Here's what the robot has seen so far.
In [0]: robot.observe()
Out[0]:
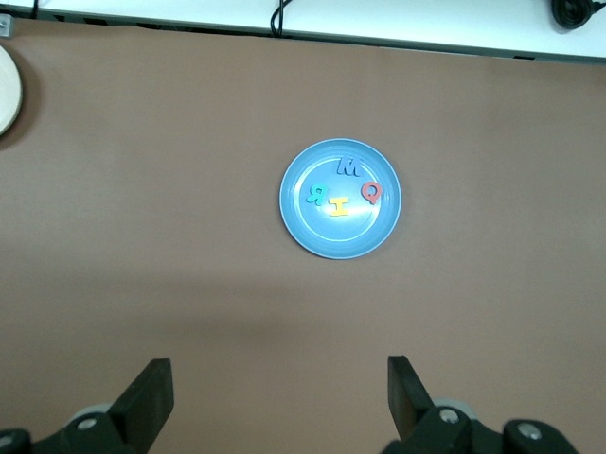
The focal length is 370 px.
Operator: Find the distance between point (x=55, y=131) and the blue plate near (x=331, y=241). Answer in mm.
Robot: 512
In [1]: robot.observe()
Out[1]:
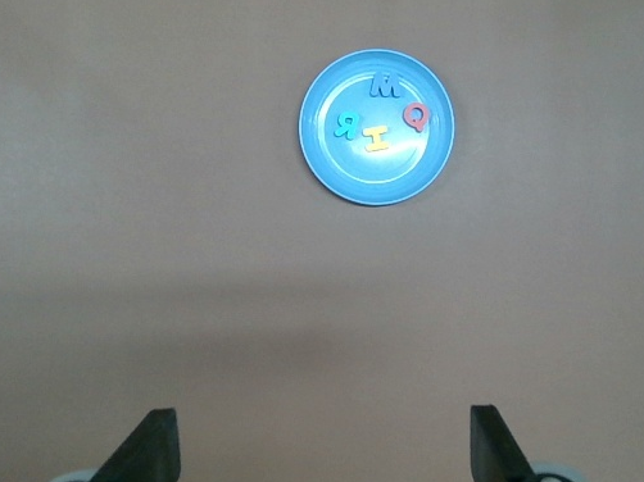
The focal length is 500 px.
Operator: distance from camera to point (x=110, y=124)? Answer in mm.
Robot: 670
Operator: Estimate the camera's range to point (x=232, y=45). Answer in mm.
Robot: 653
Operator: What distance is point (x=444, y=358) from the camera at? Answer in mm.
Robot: 659
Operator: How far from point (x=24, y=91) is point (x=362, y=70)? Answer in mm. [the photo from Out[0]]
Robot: 586
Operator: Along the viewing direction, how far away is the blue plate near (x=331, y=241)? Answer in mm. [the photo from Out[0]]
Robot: 604
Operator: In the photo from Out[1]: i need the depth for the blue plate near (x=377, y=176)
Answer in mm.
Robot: 645
